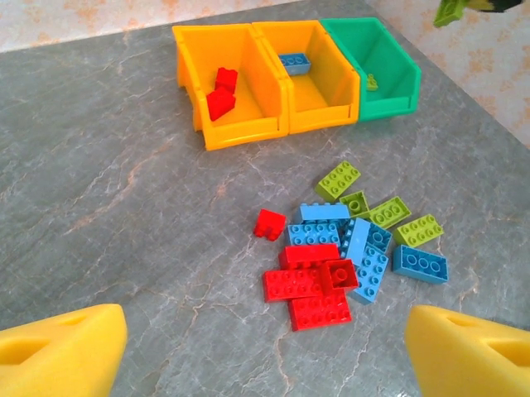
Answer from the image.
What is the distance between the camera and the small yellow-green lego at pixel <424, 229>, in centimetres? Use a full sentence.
From the lens, the small yellow-green lego at pixel <424, 229> is about 44 cm away.
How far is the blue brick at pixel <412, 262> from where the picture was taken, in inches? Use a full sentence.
The distance from the camera to the blue brick at pixel <412, 262> is 16 in.
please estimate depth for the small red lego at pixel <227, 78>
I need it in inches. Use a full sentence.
The small red lego at pixel <227, 78> is at a depth of 19 in.
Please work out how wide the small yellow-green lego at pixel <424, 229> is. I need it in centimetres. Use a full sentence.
The small yellow-green lego at pixel <424, 229> is approximately 3 cm in width.
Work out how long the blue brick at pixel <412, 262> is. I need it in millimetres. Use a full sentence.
The overall length of the blue brick at pixel <412, 262> works out to 70 mm.
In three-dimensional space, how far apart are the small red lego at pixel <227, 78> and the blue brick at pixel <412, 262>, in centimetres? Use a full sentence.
Between the small red lego at pixel <227, 78> and the blue brick at pixel <412, 262>, the distance is 37 cm.
